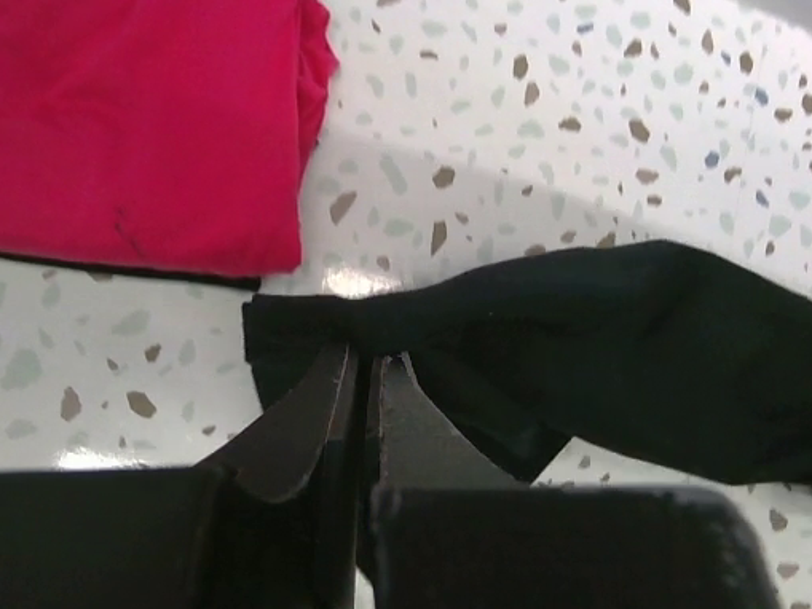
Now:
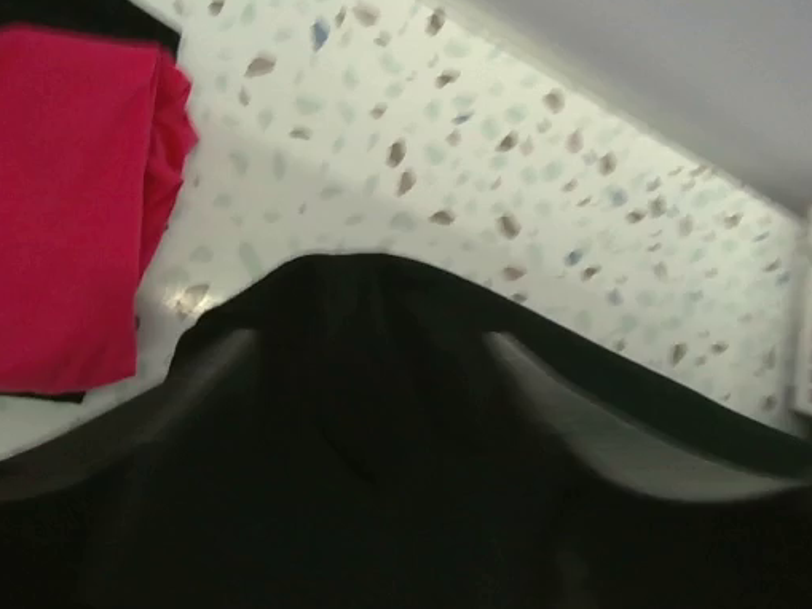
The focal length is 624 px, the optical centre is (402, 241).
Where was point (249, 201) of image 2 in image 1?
[387, 118]
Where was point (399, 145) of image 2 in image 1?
[522, 59]
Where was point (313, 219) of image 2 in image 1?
[445, 131]
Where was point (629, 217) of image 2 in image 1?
[775, 116]
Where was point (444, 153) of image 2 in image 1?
[569, 63]
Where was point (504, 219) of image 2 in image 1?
[634, 123]
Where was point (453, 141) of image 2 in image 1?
[578, 50]
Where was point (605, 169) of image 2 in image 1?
[744, 68]
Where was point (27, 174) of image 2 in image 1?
[206, 93]
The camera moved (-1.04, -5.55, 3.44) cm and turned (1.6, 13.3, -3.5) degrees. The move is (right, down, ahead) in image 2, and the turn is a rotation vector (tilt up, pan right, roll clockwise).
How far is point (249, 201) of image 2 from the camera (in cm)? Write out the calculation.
In image 1: (387, 118)
Lens distortion: small
Corrected for the turn = (387, 118) rotated by (-1.6, -13.3, 3.5) degrees = (246, 127)
Parallax in y = 127 - 201 = -74 px
Pixels from centre = 127 - 241 = -114 px
Depth = (focal length * move down - pixels from centre * move ahead) / parallax = (624 * (-5.55) - (-114) * 3.44) / (-74) = (-3463.2 - (-392.16)) / (-74) = -3071.04 / (-74) = 41.5 cm
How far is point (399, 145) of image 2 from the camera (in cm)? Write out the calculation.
In image 1: (522, 59)
Lens distortion: small
Corrected for the turn = (522, 59) rotated by (-1.6, -13.3, 3.5) degrees = (385, 84)
Parallax in y = 84 - 145 = -61 px
Pixels from centre = 84 - 241 = -157 px
Depth = (focal length * move down - pixels from centre * move ahead) / parallax = (624 * (-5.55) - (-157) * 3.44) / (-61) = (-3463.2 - (-540.08)) / (-61) = -2923.12 / (-61) = 47.9 cm
